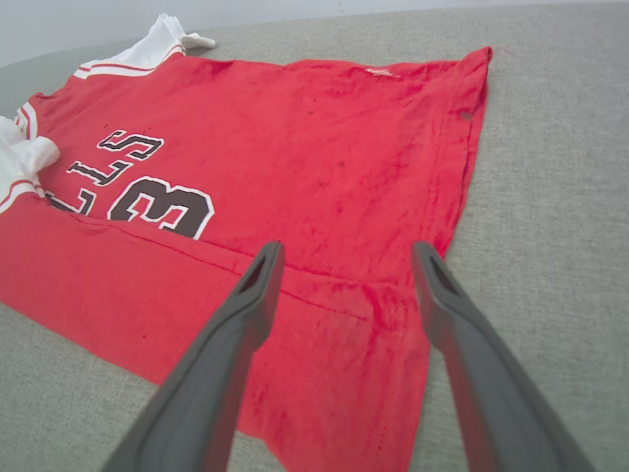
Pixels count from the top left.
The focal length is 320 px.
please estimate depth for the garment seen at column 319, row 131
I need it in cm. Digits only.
22.5
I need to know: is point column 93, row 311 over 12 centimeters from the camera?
yes
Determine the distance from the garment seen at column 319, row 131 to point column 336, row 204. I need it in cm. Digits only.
6.6
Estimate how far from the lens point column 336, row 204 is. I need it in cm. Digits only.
18.9
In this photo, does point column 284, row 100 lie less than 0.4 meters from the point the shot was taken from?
yes
